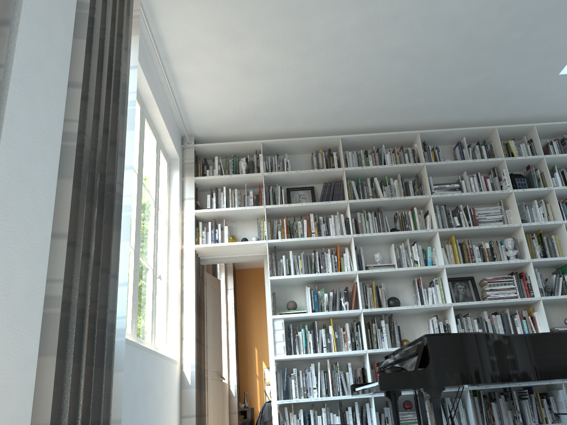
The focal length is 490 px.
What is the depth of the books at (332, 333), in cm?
465.6
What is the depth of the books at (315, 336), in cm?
463.8
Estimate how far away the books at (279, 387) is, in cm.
449.6
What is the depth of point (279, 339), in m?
4.563
